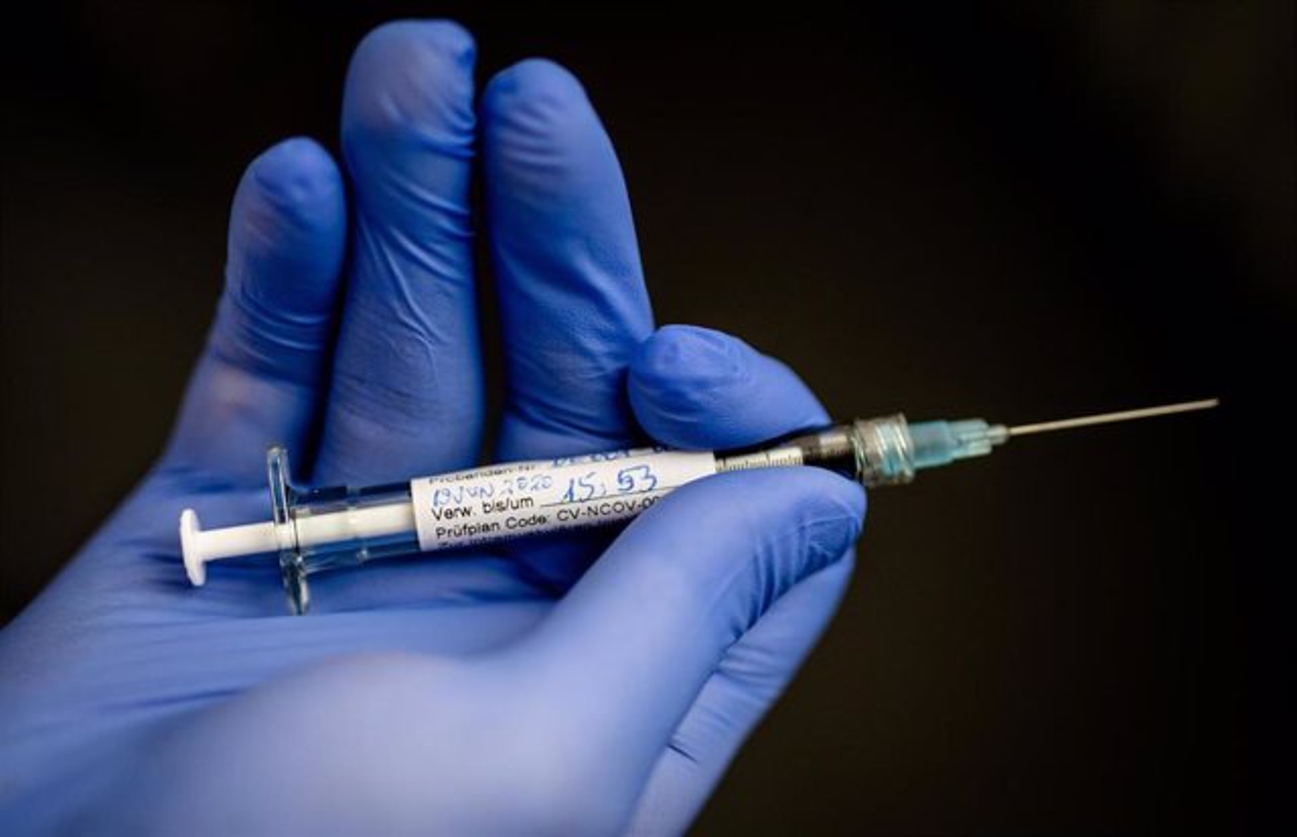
the surface at 452,452–the plastic syringe tip at 953,440 distance - 0.064 meters
camera depth of the syringe needle - 0.194 meters
true distance the surface at 1093,114 to the white label on syringe at 548,493 - 0.103 meters
distance from the syringe needle at 1113,416 to the syringe at 570,489 - 0.067 meters
